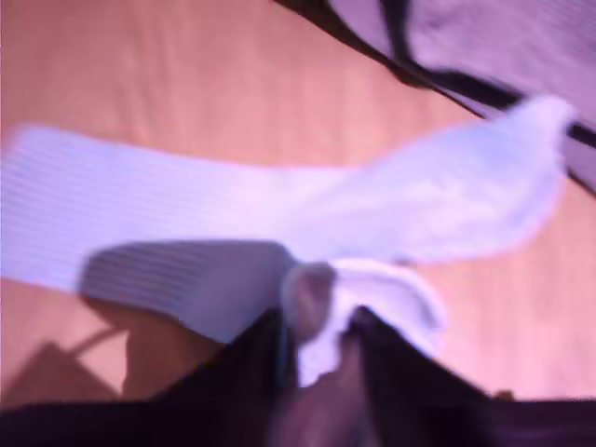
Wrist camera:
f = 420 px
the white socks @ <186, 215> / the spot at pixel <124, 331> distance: 5.3 centimeters
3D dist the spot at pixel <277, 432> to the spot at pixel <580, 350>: 11.5 centimeters
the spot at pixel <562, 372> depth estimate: 15.3 centimeters
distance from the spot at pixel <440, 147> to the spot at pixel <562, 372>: 9.3 centimeters
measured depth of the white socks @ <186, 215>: 17.5 centimeters
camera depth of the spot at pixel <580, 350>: 15.5 centimeters
